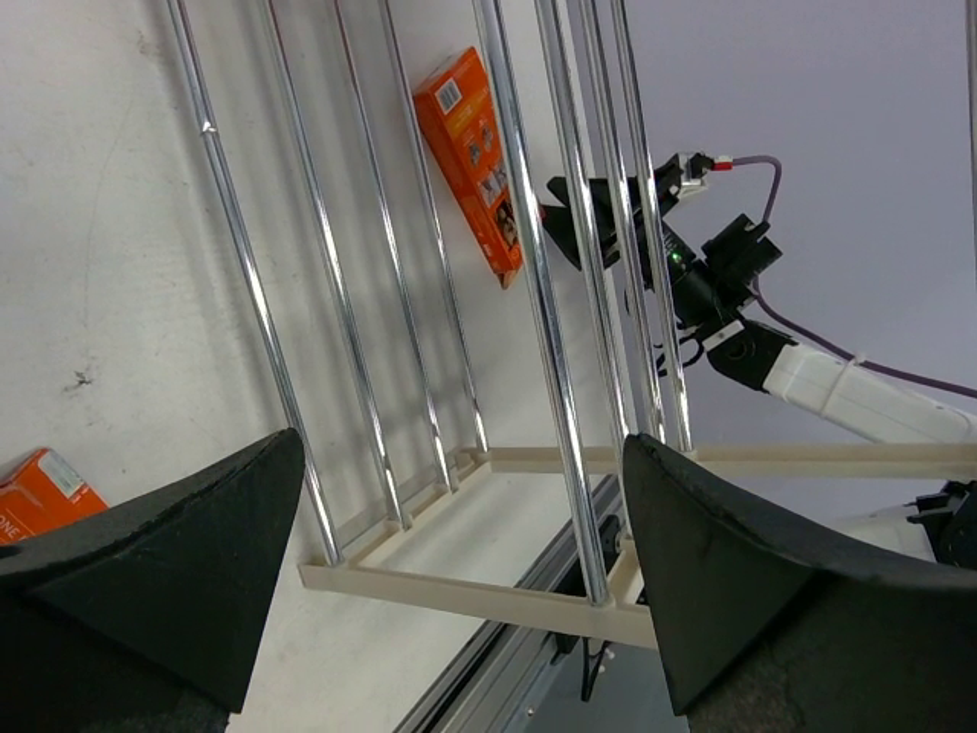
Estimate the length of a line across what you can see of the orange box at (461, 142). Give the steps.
Physical size ≈ 16.0 cm
Endpoints: (445, 63), (484, 253)
Apparent size = √((484 - 445)² + (253 - 63)²) = 194 px
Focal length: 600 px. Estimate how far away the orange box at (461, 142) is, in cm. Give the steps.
Depth = focal length · physical size / apparent size = 600 · 16.0 / 194 = 49.5 cm
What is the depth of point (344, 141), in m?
0.41
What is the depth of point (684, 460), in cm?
12.0
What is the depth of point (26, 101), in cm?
25.1
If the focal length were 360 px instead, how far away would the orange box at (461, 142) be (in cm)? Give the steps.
Depth = focal length · physical size / apparent size = 360 · 16.0 / 194 = 29.7 cm
